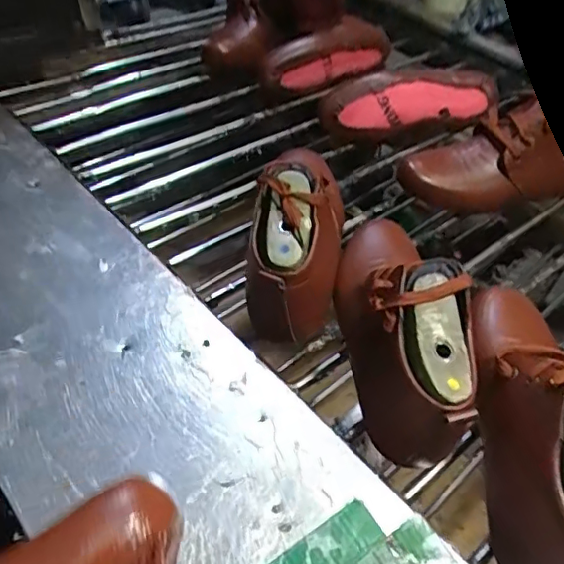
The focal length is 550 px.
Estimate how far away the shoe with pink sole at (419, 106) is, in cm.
79.5
